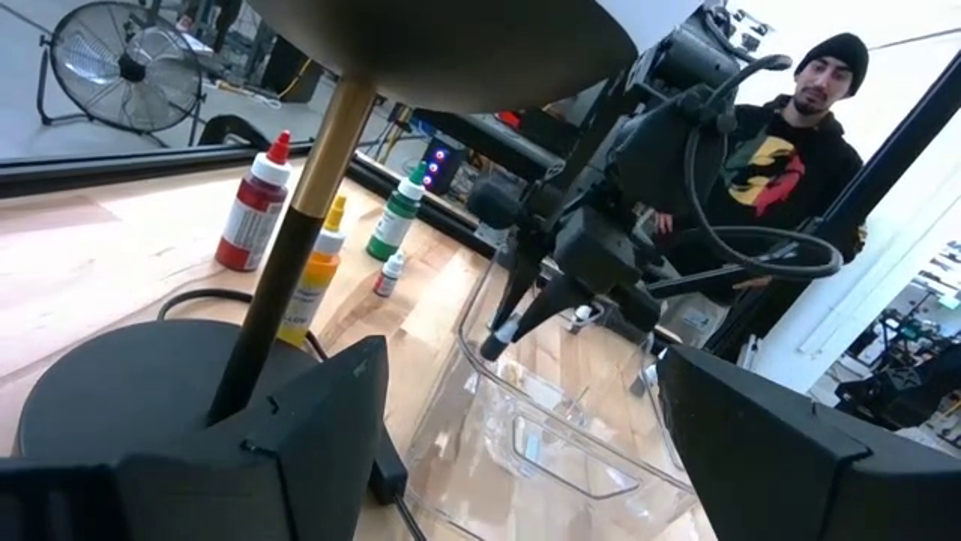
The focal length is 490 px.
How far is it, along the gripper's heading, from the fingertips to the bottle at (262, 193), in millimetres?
The bottle at (262, 193) is 294mm ahead.
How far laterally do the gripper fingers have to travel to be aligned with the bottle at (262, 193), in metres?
Should be 0.192m left.
